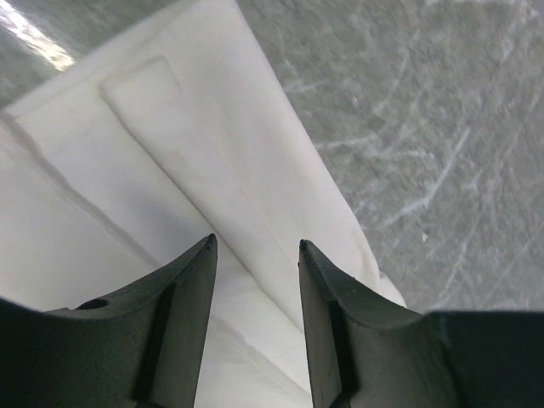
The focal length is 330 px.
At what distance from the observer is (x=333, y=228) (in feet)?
0.924

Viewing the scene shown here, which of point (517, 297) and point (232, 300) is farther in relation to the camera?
point (517, 297)

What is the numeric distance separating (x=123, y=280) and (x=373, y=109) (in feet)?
0.749

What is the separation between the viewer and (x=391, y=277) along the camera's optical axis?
1.119 feet

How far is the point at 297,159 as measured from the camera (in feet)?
0.806

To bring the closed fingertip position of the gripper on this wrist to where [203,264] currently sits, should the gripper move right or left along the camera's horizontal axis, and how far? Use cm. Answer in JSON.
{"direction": "left", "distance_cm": 1.8}

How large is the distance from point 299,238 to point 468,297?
0.316 metres

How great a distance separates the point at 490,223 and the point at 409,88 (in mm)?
245

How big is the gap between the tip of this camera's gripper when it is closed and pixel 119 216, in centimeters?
9.2

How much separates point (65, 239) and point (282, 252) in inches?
5.75

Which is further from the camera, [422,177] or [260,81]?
[422,177]

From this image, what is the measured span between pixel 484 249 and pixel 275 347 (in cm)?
32.5

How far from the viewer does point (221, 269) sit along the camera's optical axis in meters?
0.233

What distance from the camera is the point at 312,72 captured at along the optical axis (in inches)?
9.35

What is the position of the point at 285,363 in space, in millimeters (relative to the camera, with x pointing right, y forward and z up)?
(13, 287, -136)

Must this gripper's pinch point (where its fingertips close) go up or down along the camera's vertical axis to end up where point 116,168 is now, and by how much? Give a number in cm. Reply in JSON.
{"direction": "up", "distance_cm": 3.9}

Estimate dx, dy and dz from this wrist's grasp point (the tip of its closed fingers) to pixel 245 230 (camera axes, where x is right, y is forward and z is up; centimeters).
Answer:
(-1.2, 8.7, 0.0)

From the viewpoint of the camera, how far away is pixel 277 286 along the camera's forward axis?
0.263m

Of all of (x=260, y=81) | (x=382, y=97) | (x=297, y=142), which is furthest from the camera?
(x=382, y=97)

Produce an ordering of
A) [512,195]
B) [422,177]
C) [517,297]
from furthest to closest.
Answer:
[517,297]
[512,195]
[422,177]

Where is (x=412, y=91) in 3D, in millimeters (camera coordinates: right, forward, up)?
(128, 297, 103)

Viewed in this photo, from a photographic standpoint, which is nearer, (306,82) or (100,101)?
(100,101)

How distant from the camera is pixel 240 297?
24.7 centimetres

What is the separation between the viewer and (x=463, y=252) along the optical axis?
0.408 meters

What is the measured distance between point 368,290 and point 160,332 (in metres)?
0.055

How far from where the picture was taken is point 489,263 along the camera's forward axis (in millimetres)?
452

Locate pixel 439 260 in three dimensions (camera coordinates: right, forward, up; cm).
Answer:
(19.4, 38.2, -6.3)
